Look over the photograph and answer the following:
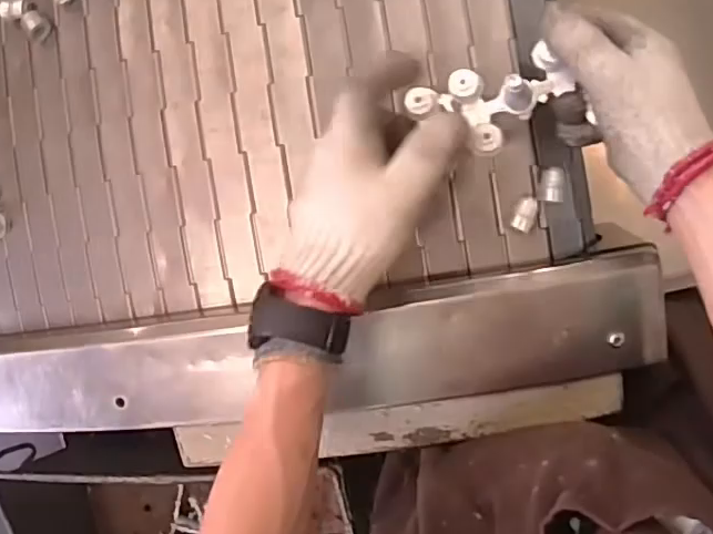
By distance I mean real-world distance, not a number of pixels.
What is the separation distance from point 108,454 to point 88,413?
16.42 inches

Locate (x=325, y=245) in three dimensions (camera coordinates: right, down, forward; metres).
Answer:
(-0.019, -0.013, 0.409)

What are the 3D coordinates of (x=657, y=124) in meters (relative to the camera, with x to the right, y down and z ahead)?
(0.178, -0.083, 0.369)

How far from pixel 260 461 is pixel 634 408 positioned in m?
0.305

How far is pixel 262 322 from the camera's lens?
0.424 m

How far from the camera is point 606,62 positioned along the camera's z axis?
0.383 m

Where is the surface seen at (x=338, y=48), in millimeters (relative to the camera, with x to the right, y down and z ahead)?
(-15, -169, 508)

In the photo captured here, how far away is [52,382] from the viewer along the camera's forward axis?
1.863 feet

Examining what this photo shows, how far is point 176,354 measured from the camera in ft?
1.780

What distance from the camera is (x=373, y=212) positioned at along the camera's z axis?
40.5cm

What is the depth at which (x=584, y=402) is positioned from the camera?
519 mm

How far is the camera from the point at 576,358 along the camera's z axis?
490 millimetres

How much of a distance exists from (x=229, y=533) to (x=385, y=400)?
195 mm

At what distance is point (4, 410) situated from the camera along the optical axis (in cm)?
58.4

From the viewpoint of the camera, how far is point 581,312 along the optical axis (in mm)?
481
